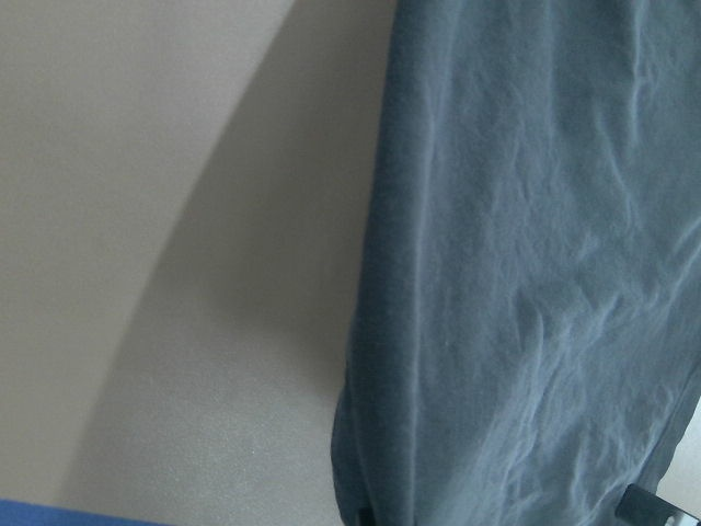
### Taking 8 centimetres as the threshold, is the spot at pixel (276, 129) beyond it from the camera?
Yes.

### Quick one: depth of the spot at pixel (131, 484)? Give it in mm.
181

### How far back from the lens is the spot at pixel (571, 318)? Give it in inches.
10.7

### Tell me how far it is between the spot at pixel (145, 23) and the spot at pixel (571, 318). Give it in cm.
23.7

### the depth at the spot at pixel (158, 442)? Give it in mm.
183

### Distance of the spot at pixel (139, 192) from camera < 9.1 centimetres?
No.

